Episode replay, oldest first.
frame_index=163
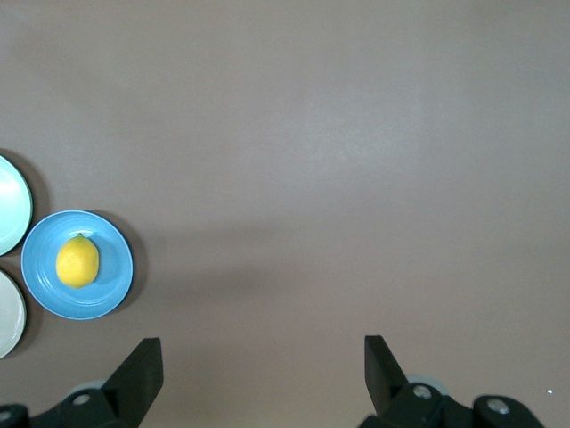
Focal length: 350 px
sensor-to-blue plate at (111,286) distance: 62.9 cm
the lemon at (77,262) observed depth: 57.9 cm
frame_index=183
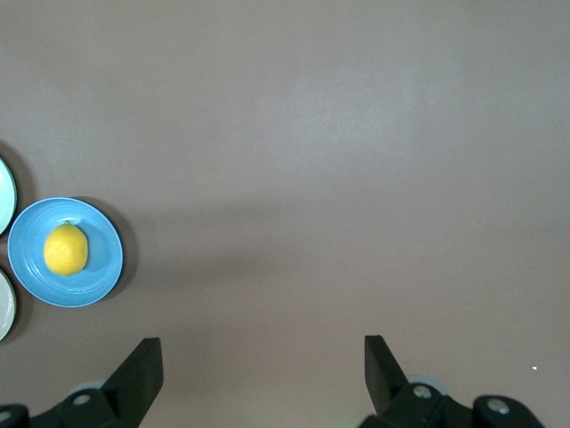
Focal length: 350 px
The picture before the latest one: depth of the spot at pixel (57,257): 58.3 cm
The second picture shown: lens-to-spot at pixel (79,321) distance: 64.7 cm
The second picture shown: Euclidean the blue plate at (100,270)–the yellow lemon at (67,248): 7.5 cm
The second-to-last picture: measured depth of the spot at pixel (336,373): 64.5 cm
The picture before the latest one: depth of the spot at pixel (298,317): 63.5 cm
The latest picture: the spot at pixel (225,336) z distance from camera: 65.1 cm
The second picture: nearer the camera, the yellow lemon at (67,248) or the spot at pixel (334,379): the yellow lemon at (67,248)
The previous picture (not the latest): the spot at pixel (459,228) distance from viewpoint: 61.1 cm
